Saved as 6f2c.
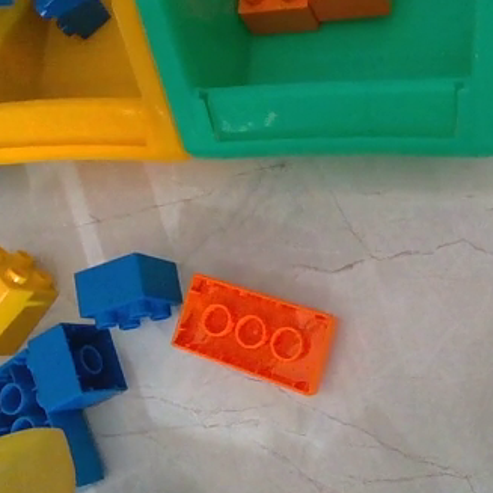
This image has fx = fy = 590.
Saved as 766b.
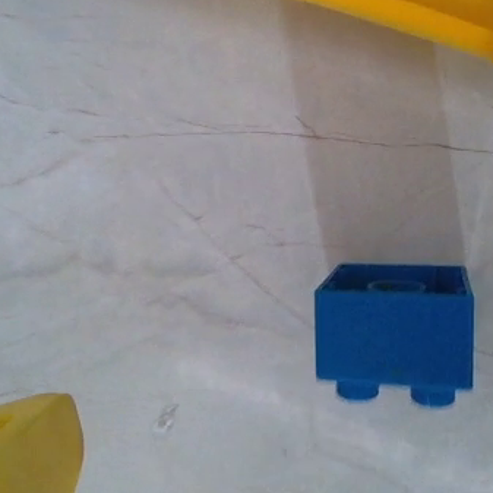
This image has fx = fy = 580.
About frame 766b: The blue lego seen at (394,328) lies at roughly eleven centimetres from the camera.
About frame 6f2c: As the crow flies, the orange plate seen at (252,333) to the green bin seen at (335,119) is nine centimetres.
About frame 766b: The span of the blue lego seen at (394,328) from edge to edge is three centimetres.
